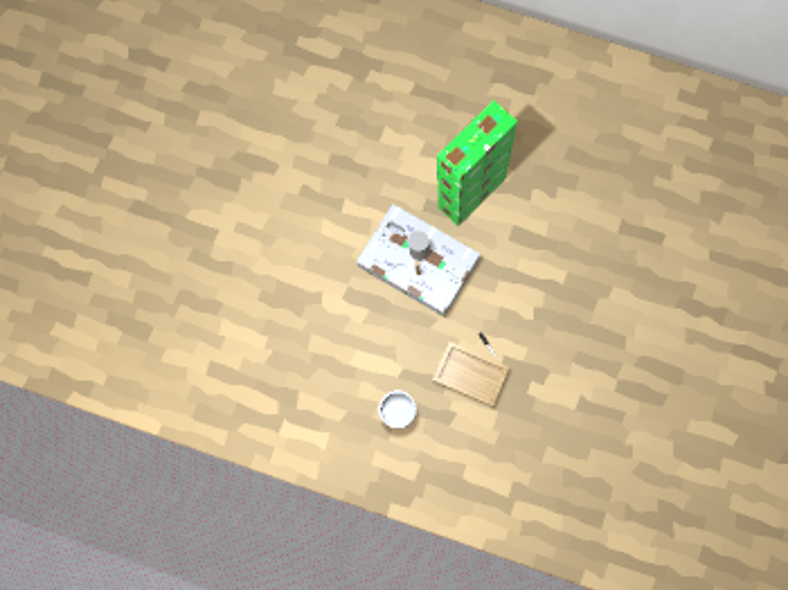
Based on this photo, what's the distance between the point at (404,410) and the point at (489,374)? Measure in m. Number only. 0.133
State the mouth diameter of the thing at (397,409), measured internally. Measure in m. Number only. 0.046
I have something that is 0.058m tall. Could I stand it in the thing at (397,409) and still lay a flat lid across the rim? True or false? false
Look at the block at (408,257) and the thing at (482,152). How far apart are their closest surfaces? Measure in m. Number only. 0.028
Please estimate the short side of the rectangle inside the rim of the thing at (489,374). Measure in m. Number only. 0.049
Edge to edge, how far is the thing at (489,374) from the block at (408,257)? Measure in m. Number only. 0.039
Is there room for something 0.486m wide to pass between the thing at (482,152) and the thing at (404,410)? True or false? false
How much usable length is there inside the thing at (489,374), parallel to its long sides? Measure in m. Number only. 0.082
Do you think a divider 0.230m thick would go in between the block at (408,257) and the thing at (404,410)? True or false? false
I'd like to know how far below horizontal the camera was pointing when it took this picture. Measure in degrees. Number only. 77
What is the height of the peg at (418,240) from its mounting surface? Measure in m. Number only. 0.054
